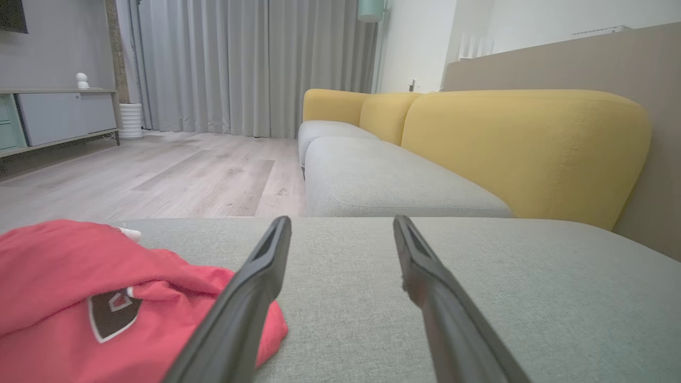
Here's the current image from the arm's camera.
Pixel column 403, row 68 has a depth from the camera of 98.0 inches.
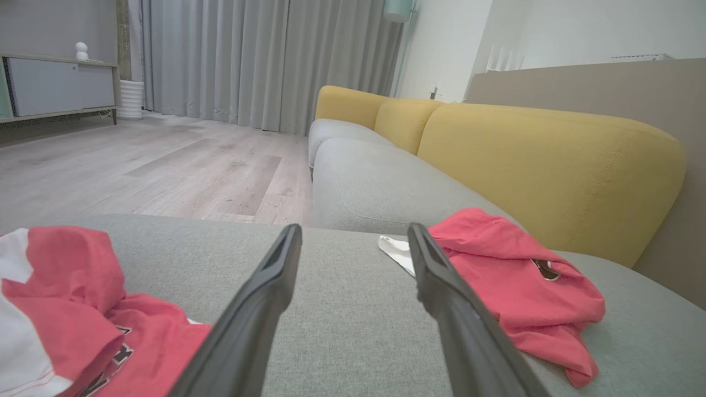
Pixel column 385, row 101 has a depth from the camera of 101.3 inches.
